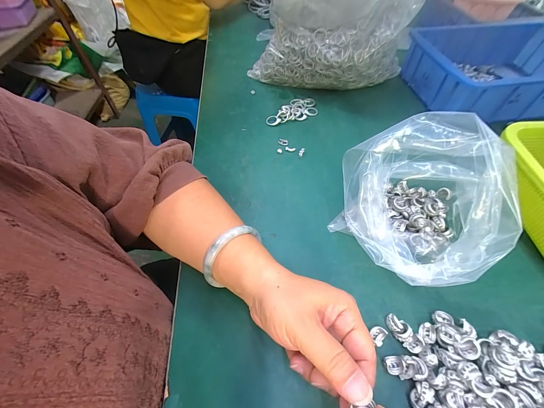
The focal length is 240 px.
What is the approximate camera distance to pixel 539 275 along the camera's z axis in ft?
0.902

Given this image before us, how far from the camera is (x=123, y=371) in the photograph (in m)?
0.172

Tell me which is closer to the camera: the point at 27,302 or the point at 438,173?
the point at 27,302

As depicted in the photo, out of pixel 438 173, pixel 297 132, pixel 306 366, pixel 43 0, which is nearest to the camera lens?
pixel 306 366

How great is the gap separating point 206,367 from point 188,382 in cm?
1.8

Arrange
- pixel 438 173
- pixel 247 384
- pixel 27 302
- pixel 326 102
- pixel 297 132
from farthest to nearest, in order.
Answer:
pixel 326 102 > pixel 297 132 > pixel 438 173 > pixel 247 384 > pixel 27 302

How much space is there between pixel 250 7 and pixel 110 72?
1.089m

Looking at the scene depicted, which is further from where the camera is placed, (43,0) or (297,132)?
(43,0)

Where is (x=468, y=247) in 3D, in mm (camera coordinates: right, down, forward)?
(180, 40, 223)

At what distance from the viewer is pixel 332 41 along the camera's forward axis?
385mm

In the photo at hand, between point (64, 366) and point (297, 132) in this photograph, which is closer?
point (64, 366)

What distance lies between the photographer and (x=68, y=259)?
0.546 ft

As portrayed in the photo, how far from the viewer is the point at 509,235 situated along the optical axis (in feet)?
0.631

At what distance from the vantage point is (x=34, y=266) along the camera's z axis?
0.487ft

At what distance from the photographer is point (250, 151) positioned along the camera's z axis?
0.389 metres

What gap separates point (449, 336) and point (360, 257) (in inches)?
4.12

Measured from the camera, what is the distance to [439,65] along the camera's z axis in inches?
16.25

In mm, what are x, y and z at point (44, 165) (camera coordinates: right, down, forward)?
(-155, -27, 165)

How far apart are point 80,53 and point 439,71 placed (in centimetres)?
162.7

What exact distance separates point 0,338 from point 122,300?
69mm

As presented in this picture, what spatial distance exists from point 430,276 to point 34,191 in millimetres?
319

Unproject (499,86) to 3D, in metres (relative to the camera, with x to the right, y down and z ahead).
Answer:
(0.343, -0.178, 0.363)

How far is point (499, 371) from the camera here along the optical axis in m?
0.211
